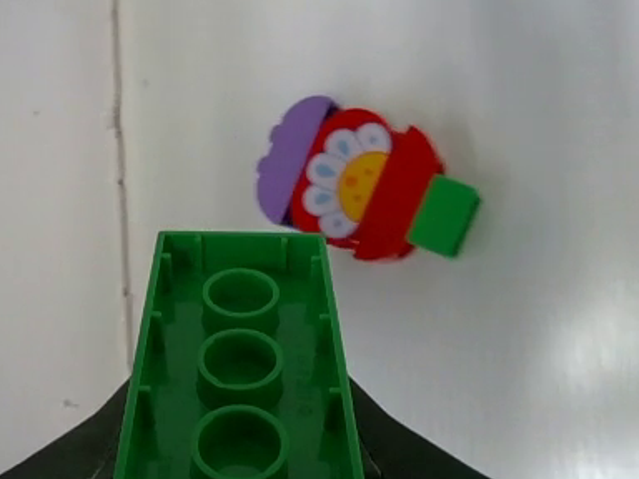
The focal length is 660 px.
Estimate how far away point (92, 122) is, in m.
0.387
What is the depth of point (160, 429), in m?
0.097
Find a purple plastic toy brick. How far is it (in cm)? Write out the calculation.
Location: (293, 137)
Edges: (263, 208), (313, 97)
Size in pixels = √((313 − 263)² + (208 − 97)²) = 122 px
Actual size ≈ 5.6 cm
Depth = focal length × actual size / size in pixels = 660 × 5.6 / 122 = 30.3 cm
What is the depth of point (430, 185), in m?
0.280
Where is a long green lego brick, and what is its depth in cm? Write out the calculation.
Location: (237, 473)
Edges: (127, 406), (351, 406)
Size in pixels = 351 − 127 = 224 px
Actual size ≈ 3.3 cm
Depth = focal length × actual size / size in pixels = 660 × 3.3 / 224 = 9.7 cm
